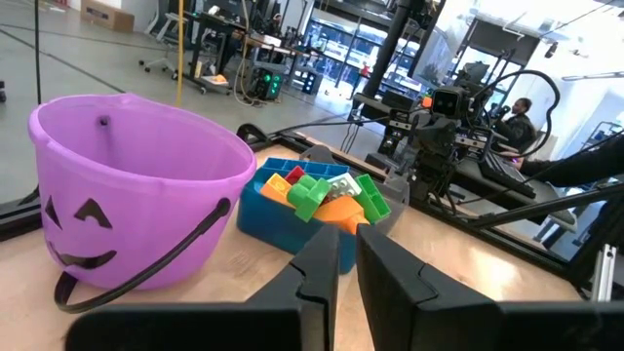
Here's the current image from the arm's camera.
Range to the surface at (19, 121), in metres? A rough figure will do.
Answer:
It's roughly 2.08 metres from the lens.
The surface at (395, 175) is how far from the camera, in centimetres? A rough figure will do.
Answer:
Maybe 80 centimetres.
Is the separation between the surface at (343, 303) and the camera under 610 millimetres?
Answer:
yep
